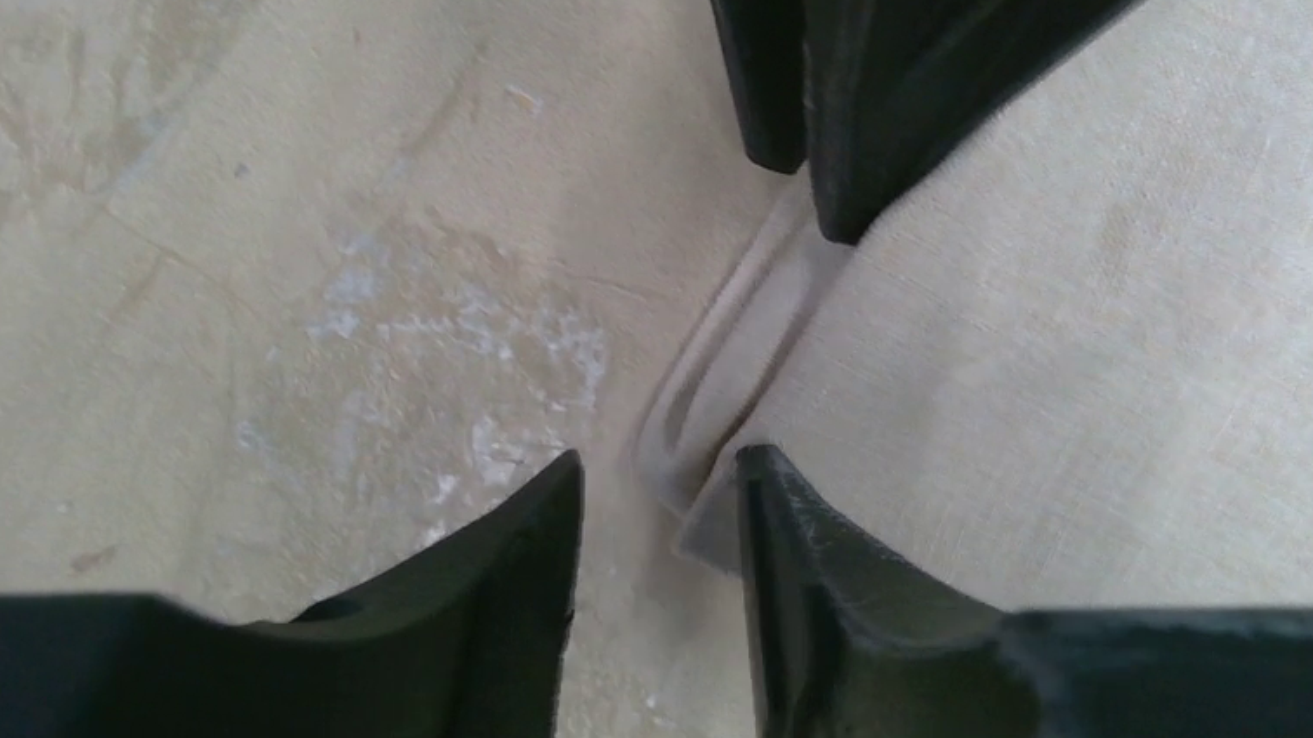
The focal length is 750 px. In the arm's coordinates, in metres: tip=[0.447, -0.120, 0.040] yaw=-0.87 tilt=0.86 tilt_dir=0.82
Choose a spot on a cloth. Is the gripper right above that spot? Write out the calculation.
Cloth: at (1096, 393)
Where the gripper would land: (691, 449)
Gap right in the picture ≈ 0.091 m
Gap up in the picture ≈ 0.015 m
Picture right, in the arm's axes = (cos(yaw), sin(yaw)) = (cos(-0.87), sin(-0.87)) = (0.645, -0.764)
Picture up, in the arm's axes = (-sin(yaw), cos(yaw)) = (0.764, 0.645)
Move = gap right × picture right + gap up × picture up = 0.091 × (0.645, -0.764) + 0.015 × (0.764, 0.645) = (0.070, -0.060) m
Goal = tip + move = (0.447, -0.120) + (0.070, -0.060) = (0.517, -0.180) m
Length of the move = √(0.070² + (-0.060)²) = 0.092 m
Lined up (within 0.02 m)? 0.092 ≥ 0.02, so no
